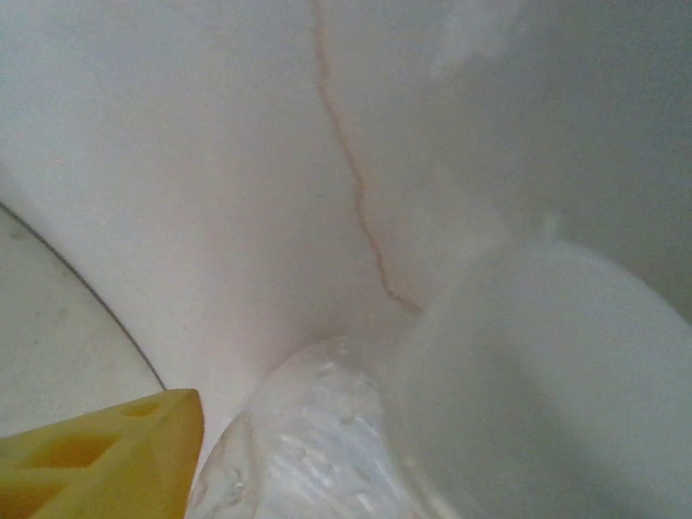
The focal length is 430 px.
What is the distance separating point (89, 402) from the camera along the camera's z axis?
16.6 cm

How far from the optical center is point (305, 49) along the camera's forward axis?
0.072 metres

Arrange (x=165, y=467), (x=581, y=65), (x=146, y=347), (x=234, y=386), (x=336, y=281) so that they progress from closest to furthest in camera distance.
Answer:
(x=581, y=65)
(x=165, y=467)
(x=336, y=281)
(x=234, y=386)
(x=146, y=347)

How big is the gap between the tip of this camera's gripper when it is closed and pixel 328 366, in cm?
1.6

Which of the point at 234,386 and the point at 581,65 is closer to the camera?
the point at 581,65

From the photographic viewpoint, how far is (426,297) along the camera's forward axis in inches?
3.52

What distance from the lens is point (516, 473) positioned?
8.5 cm

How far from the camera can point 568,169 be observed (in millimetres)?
63

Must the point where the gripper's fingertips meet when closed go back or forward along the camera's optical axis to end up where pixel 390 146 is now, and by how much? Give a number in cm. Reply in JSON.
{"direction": "back", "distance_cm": 2.0}

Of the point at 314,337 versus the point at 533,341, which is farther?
the point at 314,337

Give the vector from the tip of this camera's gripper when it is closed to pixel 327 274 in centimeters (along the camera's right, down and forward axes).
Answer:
(-0.5, -3.0, 0.6)

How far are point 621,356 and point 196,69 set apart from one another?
0.097 metres

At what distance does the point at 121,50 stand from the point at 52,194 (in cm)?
7.8

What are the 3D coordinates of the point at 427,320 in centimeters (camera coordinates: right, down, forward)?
(1.8, 1.3, 9.0)

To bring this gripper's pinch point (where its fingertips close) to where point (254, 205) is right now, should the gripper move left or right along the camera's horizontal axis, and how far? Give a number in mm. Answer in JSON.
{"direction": "left", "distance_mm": 22}

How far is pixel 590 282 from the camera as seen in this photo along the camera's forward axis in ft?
0.228

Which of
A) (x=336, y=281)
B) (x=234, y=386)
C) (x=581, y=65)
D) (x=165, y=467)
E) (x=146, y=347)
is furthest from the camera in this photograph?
(x=146, y=347)

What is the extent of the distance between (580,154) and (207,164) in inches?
3.04

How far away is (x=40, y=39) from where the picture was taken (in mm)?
104

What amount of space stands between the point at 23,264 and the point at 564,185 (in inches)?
7.65

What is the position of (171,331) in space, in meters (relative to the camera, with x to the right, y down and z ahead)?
(-0.065, 0.027, 0.159)

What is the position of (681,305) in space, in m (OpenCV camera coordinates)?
(0.052, 0.007, 0.065)

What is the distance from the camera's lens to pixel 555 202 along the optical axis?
2.60 inches

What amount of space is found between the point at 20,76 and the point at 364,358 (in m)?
0.122

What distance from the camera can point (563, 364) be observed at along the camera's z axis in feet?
0.261

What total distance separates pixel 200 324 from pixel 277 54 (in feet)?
0.322

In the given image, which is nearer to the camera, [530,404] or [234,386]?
[530,404]
